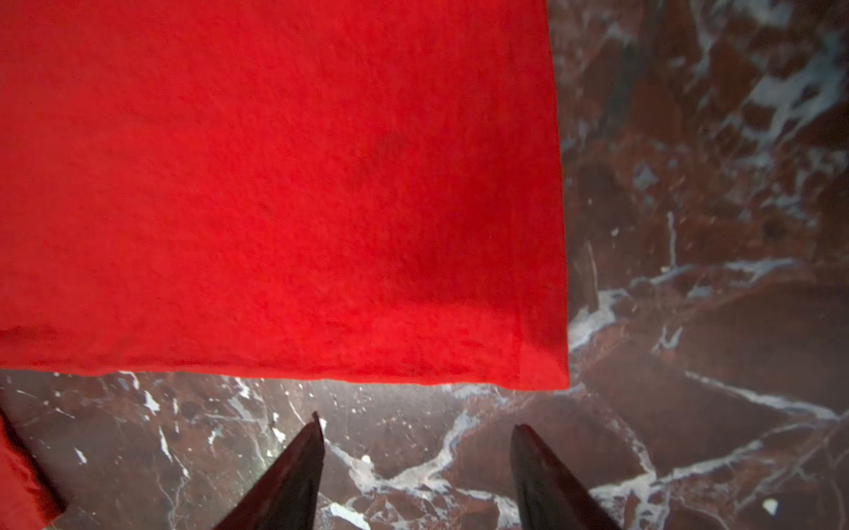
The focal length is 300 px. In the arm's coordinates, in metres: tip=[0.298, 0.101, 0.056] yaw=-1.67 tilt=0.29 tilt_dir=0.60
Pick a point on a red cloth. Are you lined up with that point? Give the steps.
Red cloth: at (281, 201)
Going straight down, the gripper lands at: (430, 358)
Gap right in the picture ≈ -0.067 m
Gap up in the picture ≈ 0.067 m
Picture right, in the arm's axes = (cos(yaw), sin(yaw)) = (cos(-1.67), sin(-1.67)) = (-0.099, -0.995)
Picture up, in the arm's axes = (-sin(yaw), cos(yaw)) = (0.995, -0.099)
Move = gap right × picture right + gap up × picture up = -0.067 × (-0.099, -0.995) + 0.067 × (0.995, -0.099) = (0.073, 0.060) m
New position = tip + move = (0.298, 0.101) + (0.073, 0.060) = (0.371, 0.161) m
Distance to move = √(0.073² + 0.060²) = 0.094 m
Lined up (within 0.02 m)? 0.094 ≥ 0.02, so no
